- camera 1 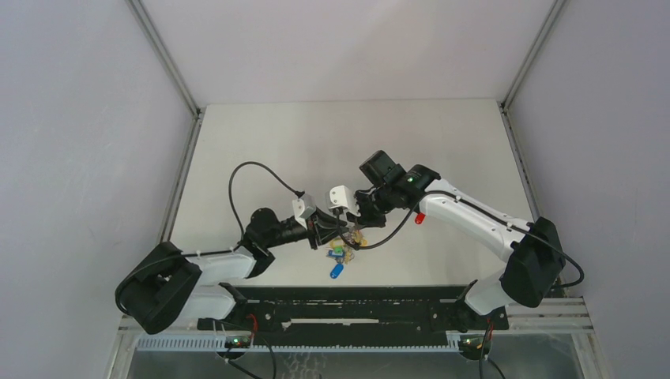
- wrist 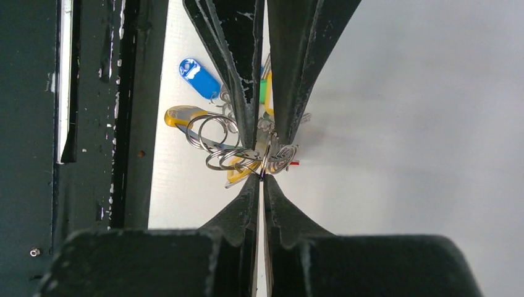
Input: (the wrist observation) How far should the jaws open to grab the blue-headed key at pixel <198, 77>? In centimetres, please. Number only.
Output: 2.4
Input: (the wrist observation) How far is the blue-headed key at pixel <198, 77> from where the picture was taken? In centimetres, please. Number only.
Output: 27.4
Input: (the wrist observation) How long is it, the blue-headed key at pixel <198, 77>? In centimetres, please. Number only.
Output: 5.1
